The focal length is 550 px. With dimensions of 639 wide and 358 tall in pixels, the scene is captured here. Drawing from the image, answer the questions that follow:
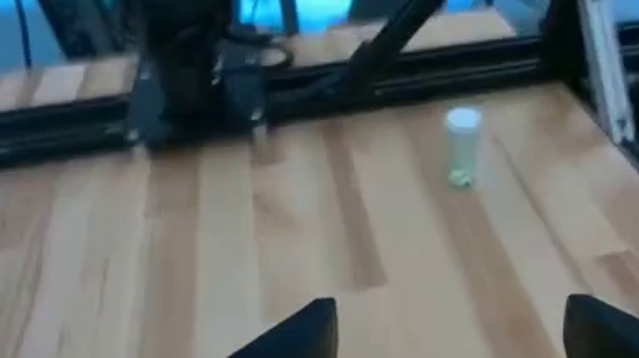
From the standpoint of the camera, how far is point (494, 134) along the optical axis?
1.631ft

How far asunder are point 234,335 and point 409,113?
282 millimetres

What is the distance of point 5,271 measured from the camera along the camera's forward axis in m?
0.434

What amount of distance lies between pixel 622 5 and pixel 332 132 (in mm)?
2423

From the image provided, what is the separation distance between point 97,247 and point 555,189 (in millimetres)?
364

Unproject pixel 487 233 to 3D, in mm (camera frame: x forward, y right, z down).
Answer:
(401, 128, 41)

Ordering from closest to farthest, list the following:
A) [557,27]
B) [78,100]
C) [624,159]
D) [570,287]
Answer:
[570,287] < [624,159] < [557,27] < [78,100]

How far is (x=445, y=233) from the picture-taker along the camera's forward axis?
406mm

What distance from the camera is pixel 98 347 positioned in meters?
0.368

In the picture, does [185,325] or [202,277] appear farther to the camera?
[202,277]

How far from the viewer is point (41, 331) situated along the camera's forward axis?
0.385 metres

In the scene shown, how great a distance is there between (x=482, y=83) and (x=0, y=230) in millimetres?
445

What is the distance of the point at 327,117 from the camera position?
0.547 metres

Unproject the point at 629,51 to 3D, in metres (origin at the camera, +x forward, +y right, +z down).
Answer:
(0.542, 0.324, -0.135)

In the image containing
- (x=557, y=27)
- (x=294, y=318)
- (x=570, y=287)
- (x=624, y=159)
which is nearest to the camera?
(x=294, y=318)

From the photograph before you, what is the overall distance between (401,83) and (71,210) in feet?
1.031

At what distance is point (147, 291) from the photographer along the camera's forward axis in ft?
1.316

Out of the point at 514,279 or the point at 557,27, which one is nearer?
the point at 514,279

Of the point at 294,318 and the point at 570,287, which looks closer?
the point at 294,318

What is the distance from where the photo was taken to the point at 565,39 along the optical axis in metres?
0.522

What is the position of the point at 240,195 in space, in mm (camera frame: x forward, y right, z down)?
(471, -63, 14)

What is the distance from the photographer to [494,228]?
40.4 cm

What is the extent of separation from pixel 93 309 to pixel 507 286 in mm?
285
